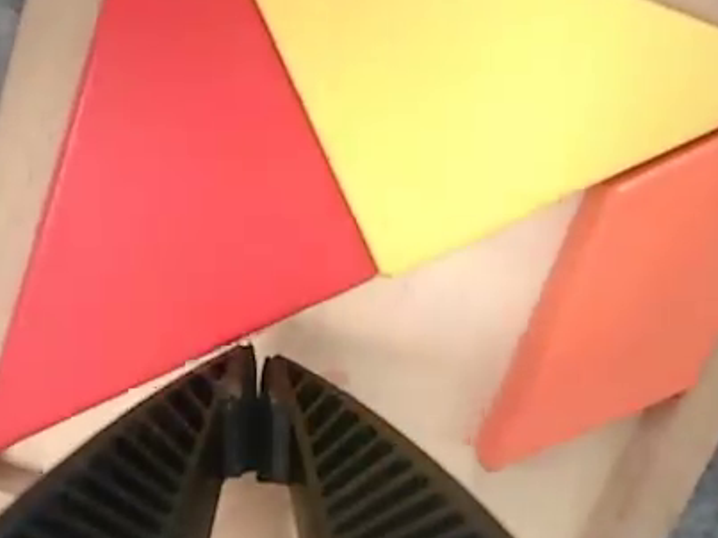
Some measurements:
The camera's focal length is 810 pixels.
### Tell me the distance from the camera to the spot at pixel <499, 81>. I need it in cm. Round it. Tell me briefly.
About 12 centimetres.

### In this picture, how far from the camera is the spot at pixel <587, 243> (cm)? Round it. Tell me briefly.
Close to 12 centimetres.

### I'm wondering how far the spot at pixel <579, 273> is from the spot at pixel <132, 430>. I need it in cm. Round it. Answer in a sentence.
I'd say 7 centimetres.

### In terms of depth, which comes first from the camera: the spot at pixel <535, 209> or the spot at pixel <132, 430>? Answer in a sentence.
The nearer one is the spot at pixel <132, 430>.

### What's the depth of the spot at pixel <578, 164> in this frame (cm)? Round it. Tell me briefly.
Looks like 12 centimetres.

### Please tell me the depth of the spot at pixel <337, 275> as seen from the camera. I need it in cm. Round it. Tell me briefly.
About 12 centimetres.

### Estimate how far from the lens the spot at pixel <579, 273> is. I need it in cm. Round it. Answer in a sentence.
The depth is 13 centimetres.

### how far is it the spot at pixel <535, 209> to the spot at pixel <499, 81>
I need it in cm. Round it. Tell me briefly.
Roughly 2 centimetres in a straight line.

